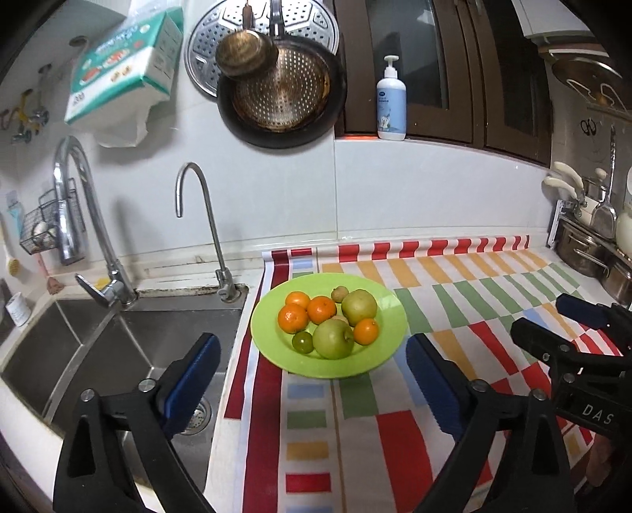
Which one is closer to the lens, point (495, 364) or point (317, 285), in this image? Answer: point (495, 364)
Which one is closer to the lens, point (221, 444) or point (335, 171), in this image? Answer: point (221, 444)
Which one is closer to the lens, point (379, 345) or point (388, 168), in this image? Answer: point (379, 345)
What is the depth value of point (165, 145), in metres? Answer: approx. 0.379 meters
